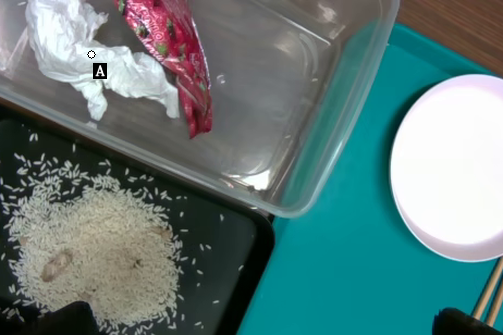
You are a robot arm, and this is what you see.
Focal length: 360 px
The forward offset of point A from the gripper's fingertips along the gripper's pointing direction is 21.9 centimeters.
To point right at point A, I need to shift 13.4 centimeters to the left and 5.2 centimeters up.
